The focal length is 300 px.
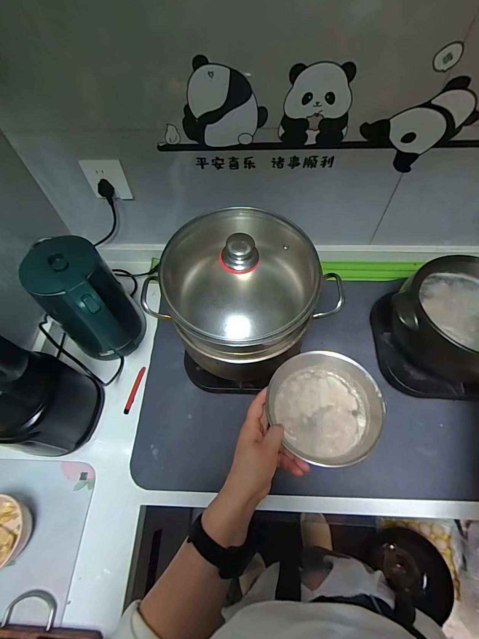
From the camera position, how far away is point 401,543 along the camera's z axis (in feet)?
3.763

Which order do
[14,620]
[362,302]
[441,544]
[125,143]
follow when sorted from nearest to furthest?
[14,620] < [125,143] < [362,302] < [441,544]

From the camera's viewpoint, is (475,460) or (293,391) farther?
(475,460)

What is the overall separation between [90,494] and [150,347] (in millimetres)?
317

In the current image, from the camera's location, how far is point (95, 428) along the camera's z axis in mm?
627

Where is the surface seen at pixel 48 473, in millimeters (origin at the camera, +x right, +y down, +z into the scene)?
(-364, 295, 578)

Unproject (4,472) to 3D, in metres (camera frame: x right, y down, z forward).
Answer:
(-0.442, 0.287, 0.570)

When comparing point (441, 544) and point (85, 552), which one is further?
point (441, 544)

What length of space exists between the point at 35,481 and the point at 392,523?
1285mm

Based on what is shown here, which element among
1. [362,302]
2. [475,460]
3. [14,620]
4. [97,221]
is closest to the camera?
[14,620]

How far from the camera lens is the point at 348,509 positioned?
0.565 m

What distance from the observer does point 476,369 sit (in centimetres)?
54.0

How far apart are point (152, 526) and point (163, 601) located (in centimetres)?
42.7

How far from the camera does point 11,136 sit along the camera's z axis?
2.023 feet

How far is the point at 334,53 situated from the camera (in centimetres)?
102.0

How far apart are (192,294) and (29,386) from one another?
0.954 feet

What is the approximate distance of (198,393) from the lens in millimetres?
644

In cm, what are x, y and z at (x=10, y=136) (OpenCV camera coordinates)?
(-46.5, -37.1, 61.5)

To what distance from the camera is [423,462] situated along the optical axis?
0.571 meters

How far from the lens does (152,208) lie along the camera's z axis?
2.559 feet

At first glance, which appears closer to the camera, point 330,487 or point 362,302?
point 330,487

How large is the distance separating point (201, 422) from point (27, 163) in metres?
0.679

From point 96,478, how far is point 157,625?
1.024ft
